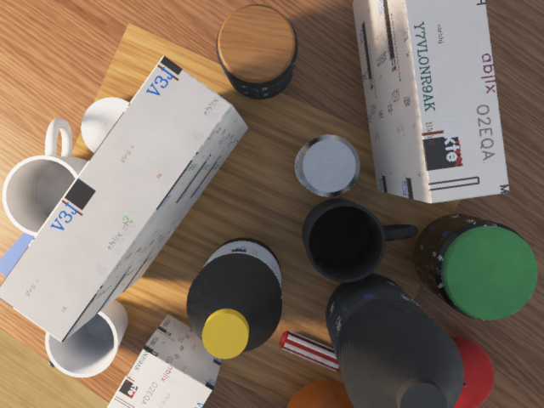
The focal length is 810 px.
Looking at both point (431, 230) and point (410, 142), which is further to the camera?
point (431, 230)

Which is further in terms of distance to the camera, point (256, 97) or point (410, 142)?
point (256, 97)

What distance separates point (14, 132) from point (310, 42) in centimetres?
31.4

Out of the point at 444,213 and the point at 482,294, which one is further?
the point at 444,213

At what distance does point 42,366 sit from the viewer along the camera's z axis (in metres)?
1.609

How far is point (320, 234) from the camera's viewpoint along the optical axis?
821 mm

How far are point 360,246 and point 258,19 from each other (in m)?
0.270

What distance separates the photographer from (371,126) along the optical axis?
79.5cm

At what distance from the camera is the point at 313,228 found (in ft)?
2.692

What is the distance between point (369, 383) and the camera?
22.36 inches

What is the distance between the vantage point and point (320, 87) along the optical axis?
2.686ft

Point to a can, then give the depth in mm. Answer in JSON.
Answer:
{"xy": [327, 166], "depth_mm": 688}

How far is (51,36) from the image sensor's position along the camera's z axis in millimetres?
818

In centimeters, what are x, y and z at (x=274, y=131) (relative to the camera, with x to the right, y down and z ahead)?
(0.3, -7.4, 82.0)

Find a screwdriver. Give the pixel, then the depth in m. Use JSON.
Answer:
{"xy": [309, 349], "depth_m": 0.811}

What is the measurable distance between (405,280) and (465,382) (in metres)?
0.119

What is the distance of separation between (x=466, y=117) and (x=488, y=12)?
323 millimetres

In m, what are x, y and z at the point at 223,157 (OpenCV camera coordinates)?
(-0.046, -0.044, 0.778)

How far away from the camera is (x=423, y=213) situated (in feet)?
2.701
